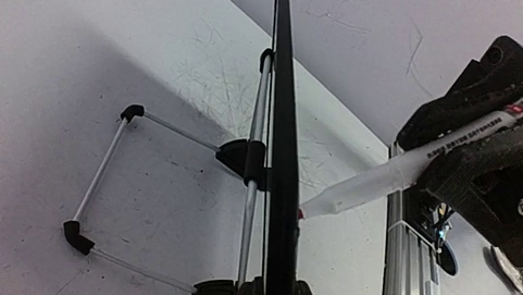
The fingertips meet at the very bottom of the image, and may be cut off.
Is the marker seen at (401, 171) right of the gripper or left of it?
Going by the photo, right.
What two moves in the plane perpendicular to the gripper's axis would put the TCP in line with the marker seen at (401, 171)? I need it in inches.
Move 1.3 inches right and 1.1 inches up.
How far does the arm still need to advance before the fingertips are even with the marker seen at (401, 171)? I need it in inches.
0.7 inches along the approach axis.
